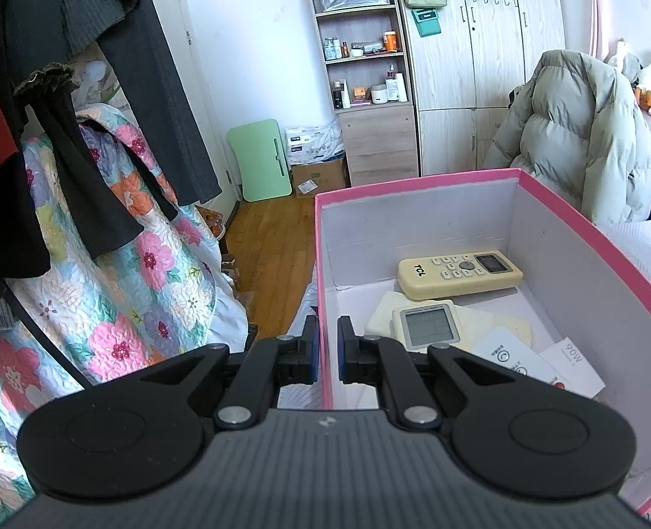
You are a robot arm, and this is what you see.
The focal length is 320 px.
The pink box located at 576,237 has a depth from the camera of 19 cm.
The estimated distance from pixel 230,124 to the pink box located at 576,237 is 224 cm.
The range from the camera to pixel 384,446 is 5 cm.
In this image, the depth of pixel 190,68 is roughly 160 cm.
